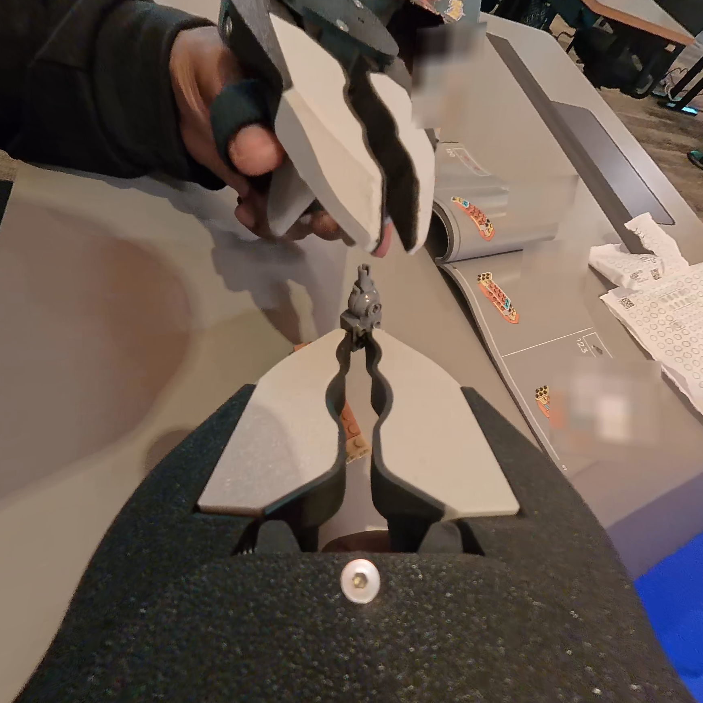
- Find the depth of point (53, 521).
- about 15.0 centimeters
- Which is nearer to the camera, would you say: point (595, 528) or the small grey toy-brick assembly @ (364, 304)?
- point (595, 528)
- what is distance of point (615, 119) to the camera
- about 54.0 centimeters
- Not the pixel distance, the real one: how far is the small grey toy-brick assembly @ (364, 304) from point (699, 238)?
- about 56.6 centimeters
- How far from the camera would you say point (579, 95) is?
- about 54.9 centimeters
- Can you tell how far point (430, 325) is from the camera?
- about 25.3 centimeters
